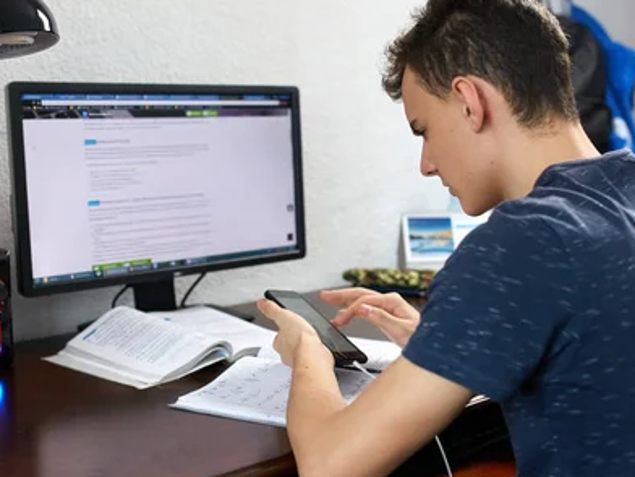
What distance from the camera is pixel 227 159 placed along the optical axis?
1.60m

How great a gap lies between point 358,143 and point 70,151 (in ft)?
2.62

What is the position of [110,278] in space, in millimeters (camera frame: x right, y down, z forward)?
(-338, 65, 1477)

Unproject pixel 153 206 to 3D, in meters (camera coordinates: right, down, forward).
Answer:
(-0.28, -0.05, 1.51)

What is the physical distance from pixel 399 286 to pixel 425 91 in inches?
32.3

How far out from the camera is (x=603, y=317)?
810mm

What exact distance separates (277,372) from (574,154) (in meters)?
0.52

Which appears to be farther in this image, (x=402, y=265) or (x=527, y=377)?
(x=402, y=265)

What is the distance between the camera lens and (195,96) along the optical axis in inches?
60.8

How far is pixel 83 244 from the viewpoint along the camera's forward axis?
1440 millimetres

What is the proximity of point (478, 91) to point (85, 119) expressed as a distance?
2.24ft

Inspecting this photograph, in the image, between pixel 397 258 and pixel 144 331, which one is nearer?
pixel 144 331

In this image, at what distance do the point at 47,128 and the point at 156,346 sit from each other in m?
0.37

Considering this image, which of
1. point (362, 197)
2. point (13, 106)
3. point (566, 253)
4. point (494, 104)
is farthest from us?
point (362, 197)

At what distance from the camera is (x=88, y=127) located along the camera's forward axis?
4.68ft

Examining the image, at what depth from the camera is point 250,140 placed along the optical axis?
1636 mm

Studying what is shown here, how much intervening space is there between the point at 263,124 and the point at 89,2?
37cm

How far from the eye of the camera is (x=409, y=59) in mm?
1109

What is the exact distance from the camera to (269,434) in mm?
1066

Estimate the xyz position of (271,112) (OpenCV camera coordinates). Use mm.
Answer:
(-86, -235, 1661)

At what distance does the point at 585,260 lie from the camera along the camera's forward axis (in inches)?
31.8

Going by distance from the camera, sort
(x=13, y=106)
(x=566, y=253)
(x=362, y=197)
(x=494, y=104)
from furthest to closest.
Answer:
(x=362, y=197), (x=13, y=106), (x=494, y=104), (x=566, y=253)

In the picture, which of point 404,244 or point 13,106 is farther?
point 404,244
